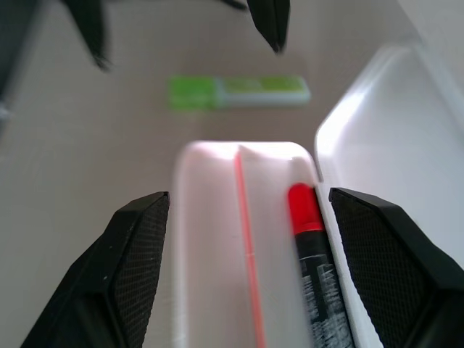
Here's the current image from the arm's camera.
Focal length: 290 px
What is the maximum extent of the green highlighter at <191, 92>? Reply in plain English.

At its longest, the green highlighter at <191, 92> measures roughly 11.1 cm.

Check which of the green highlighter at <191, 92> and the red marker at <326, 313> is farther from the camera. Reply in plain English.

Looking at the green highlighter at <191, 92> and the red marker at <326, 313>, the one further back is the green highlighter.

